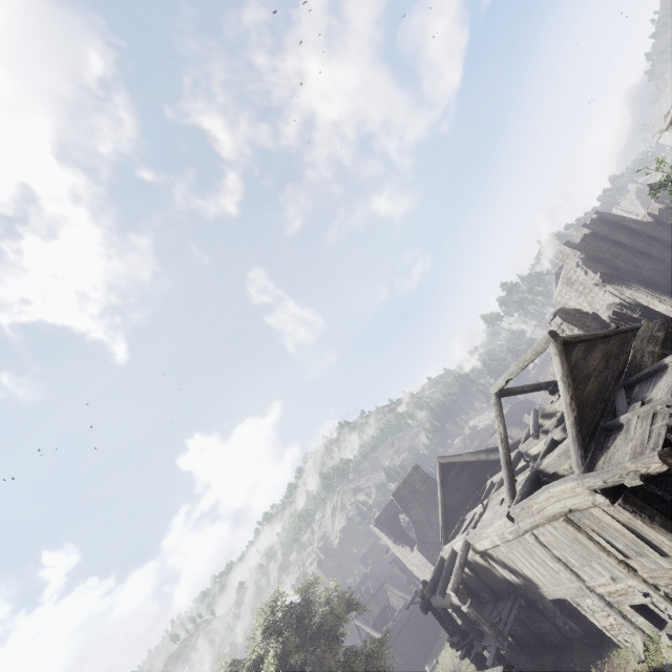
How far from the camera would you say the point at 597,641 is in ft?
42.7

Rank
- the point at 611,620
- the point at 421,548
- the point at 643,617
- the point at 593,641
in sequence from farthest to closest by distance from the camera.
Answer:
the point at 421,548 > the point at 593,641 > the point at 611,620 > the point at 643,617

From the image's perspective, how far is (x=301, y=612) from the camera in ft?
63.0

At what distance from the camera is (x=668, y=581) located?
921 cm

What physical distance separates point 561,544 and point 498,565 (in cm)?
512

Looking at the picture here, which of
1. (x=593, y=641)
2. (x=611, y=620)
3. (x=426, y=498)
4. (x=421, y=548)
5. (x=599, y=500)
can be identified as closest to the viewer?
(x=599, y=500)

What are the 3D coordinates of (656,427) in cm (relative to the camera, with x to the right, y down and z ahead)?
(840, 241, 880)

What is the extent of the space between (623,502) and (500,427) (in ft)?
21.6

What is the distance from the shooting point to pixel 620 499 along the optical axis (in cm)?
902

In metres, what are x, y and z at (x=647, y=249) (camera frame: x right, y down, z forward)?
(27.42, -7.63, 29.59)

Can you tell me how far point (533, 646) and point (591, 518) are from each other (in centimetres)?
1225

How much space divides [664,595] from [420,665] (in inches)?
1218

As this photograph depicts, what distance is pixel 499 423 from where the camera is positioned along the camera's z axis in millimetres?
15680

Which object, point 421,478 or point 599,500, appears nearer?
point 599,500

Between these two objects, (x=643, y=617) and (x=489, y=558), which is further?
(x=489, y=558)

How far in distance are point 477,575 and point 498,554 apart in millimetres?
3604

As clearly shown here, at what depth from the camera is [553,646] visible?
15547 millimetres

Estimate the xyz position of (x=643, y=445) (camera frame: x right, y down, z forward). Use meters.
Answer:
(7.93, 2.83, 8.68)

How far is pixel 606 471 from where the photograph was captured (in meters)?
8.91

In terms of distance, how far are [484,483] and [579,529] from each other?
13.3 metres

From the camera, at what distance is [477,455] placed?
2231cm

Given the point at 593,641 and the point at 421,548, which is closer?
the point at 593,641

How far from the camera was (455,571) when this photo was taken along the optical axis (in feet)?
51.8
